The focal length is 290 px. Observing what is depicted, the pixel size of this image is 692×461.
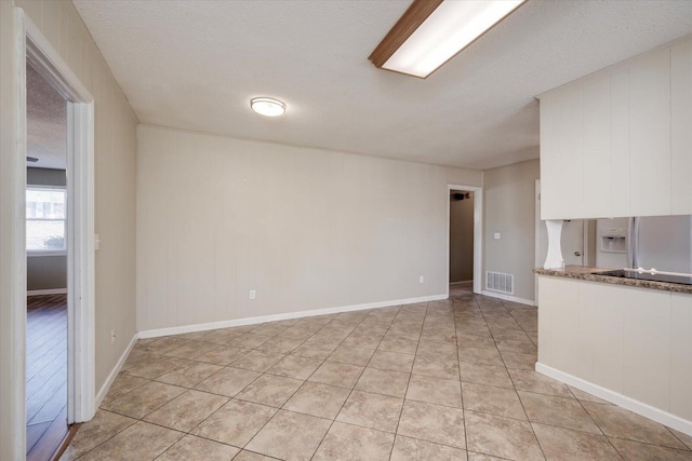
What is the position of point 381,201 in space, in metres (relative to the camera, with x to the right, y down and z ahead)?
(0.58, -0.48, 4.81)

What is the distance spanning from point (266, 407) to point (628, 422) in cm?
242

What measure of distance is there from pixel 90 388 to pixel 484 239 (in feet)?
19.2

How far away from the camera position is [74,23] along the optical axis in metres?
1.65

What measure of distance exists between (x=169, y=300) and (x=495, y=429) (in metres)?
3.48

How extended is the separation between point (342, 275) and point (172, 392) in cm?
265

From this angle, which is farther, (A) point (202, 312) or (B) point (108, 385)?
(A) point (202, 312)

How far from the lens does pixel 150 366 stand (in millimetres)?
2656

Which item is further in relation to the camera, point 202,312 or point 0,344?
point 202,312

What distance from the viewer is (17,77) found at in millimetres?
1134

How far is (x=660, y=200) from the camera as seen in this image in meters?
1.91

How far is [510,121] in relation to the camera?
319 cm

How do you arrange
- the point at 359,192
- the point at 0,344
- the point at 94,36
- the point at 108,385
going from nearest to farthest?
the point at 0,344 < the point at 94,36 < the point at 108,385 < the point at 359,192

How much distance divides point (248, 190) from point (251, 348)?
6.46ft

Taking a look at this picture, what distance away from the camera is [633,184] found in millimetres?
2031

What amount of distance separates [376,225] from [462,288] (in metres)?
2.90

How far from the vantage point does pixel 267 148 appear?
398 centimetres

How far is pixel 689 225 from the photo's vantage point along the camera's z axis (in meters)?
2.32

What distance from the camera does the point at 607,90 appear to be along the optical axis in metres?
2.15

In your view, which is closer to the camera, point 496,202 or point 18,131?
point 18,131

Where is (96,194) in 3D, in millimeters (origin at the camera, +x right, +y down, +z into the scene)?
(-1767, -253, 2059)

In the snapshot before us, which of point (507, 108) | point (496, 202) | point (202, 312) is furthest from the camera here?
point (496, 202)

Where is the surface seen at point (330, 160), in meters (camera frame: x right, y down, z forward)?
(-0.24, -1.07, 4.40)
